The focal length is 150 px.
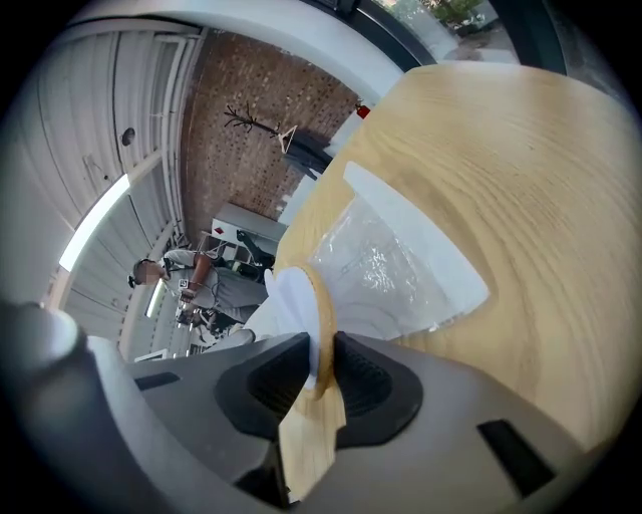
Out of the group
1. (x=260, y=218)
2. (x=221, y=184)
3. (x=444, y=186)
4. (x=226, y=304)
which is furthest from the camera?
(x=260, y=218)

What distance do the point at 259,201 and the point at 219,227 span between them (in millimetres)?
897

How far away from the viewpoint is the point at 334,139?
1.80 metres

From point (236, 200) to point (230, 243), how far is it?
1.36 meters

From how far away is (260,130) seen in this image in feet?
5.44

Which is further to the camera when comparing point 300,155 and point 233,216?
point 233,216

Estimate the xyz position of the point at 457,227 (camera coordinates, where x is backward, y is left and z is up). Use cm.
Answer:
(-7.5, -8.5, 1.9)

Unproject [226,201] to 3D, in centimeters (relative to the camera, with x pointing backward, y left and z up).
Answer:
(-261.3, 191.9, 113.8)

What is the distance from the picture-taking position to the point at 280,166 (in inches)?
85.30

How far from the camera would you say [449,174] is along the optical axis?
8.2cm

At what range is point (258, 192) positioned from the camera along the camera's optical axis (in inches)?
100.02

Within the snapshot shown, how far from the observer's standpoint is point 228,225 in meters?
2.42

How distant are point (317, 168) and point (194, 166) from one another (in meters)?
2.18

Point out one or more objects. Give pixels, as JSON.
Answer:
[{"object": "plastic bag", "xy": [396, 262]}]

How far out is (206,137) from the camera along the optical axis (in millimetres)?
1578

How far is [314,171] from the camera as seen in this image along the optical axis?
80.51 inches

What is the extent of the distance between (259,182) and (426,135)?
9.311 feet

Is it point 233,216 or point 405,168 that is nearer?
point 405,168
